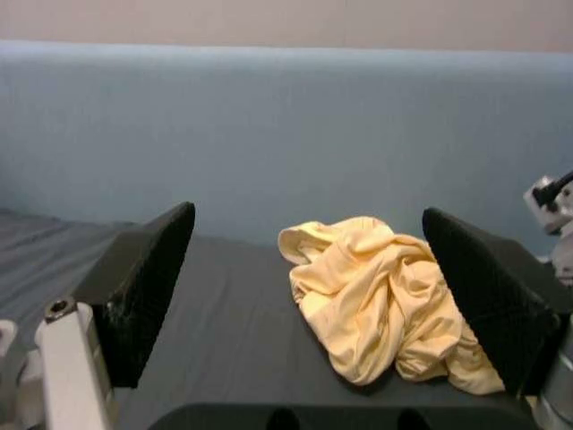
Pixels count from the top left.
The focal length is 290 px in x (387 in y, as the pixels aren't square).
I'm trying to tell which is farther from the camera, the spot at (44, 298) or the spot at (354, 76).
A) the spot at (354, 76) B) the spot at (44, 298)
A
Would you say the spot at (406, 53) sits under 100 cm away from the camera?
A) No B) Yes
B
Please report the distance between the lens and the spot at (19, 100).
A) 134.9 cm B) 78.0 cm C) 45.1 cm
B
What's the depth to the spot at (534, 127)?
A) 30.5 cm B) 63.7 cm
B
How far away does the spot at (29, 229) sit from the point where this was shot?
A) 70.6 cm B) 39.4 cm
A
